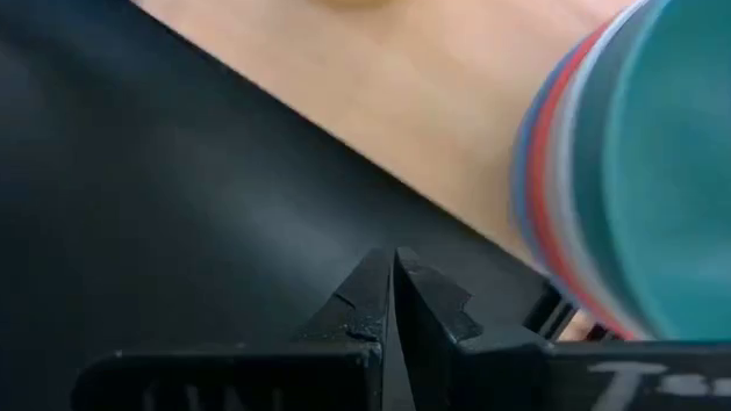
Input: Checking: how far is point (706, 370) from my camera right now? [centimetres] Roughly is fine. Just the number.
Output: 4
Input: Let me know the depth of point (520, 120). [centimetres] Roughly is fine. Just the number.
Output: 24
Input: Which is closest to the camera between point (506, 105) and point (633, 389)?
Output: point (633, 389)
Input: Any idea how far point (520, 120) is from point (706, 370)? [centimetres] Roughly is fine. Just the number.
Output: 22
